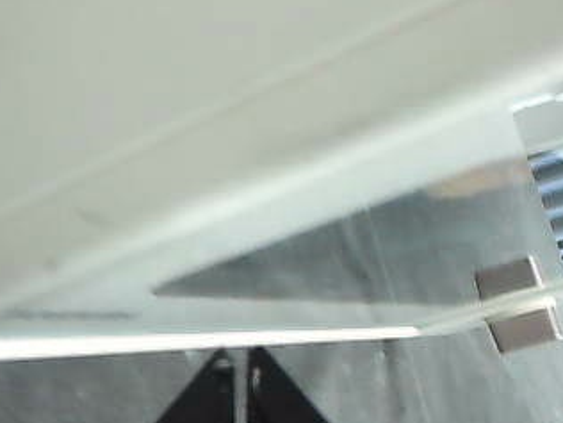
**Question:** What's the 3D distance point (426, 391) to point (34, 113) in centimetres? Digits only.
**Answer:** 40.2

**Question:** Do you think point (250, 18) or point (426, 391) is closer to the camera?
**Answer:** point (250, 18)

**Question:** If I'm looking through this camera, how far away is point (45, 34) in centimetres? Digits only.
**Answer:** 13.3

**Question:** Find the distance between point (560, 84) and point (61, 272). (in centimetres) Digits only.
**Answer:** 8.0

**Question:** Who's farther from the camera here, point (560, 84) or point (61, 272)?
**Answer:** point (61, 272)

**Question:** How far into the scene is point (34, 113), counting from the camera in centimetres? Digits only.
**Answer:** 13.2

